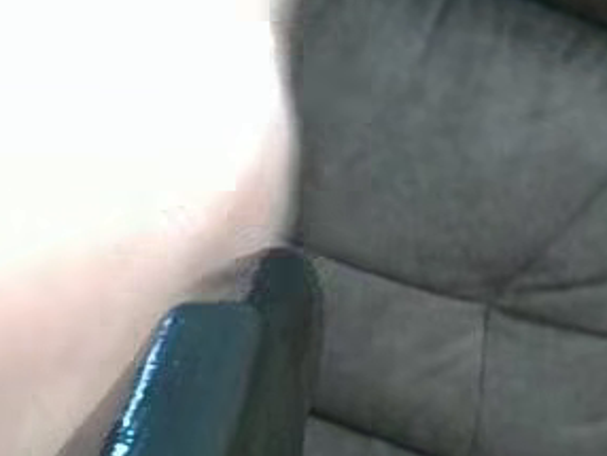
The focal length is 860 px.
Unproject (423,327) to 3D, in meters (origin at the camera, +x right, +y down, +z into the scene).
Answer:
(0.078, 0.065, 0.555)

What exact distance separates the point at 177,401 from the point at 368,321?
0.497 m

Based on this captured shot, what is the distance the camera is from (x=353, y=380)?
56.7 cm

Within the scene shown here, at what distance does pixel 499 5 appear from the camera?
1.641 ft

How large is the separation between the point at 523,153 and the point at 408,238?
8.7cm

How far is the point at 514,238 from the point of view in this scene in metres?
0.529

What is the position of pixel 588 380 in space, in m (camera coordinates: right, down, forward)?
(0.192, 0.102, 0.561)

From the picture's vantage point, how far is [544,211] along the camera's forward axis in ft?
1.711

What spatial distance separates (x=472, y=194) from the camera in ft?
1.710

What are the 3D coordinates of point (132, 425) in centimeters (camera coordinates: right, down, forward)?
(-1.2, 1.4, 6.2)

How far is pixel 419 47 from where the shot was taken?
1.659ft

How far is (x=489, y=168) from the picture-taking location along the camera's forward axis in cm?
51.6

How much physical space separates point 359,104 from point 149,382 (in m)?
0.459

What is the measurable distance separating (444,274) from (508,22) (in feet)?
0.517

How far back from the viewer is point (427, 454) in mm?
583

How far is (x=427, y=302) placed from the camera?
551 millimetres

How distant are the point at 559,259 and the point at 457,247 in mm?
65
